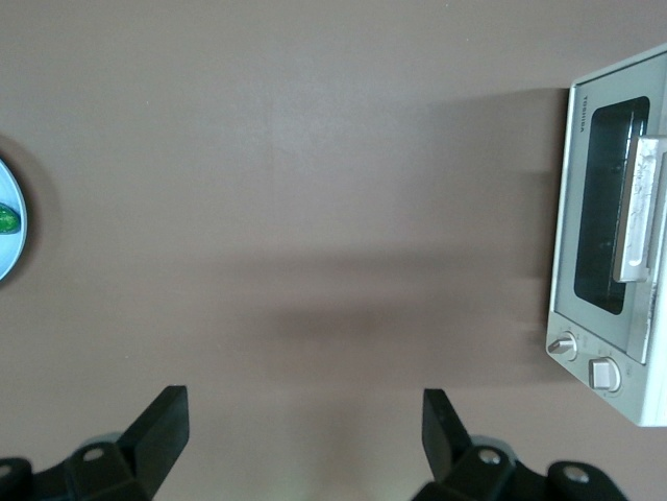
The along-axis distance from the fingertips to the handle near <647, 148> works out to 0.22 m.
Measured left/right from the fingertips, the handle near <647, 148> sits 0.28 m to the right.
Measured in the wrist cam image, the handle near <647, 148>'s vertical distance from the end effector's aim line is 0.12 m up.
